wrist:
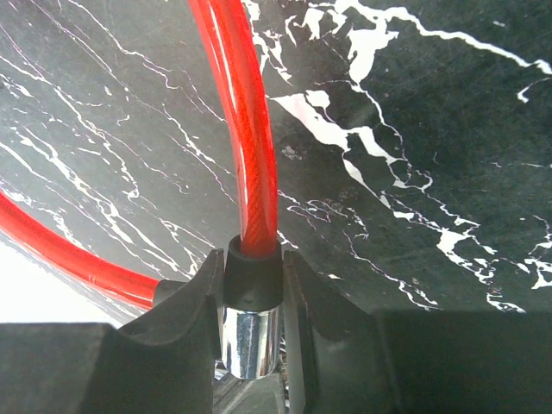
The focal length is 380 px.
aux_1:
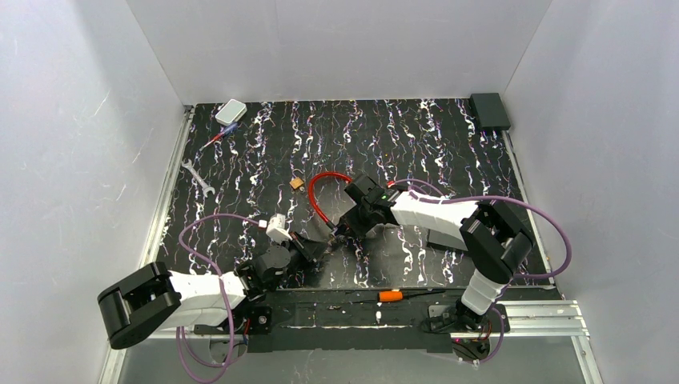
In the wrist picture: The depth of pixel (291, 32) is four inches.
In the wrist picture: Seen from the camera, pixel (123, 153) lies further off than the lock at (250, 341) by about three inches.
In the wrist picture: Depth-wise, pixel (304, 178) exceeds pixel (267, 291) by one inch.
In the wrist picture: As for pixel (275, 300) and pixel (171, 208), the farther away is pixel (171, 208).
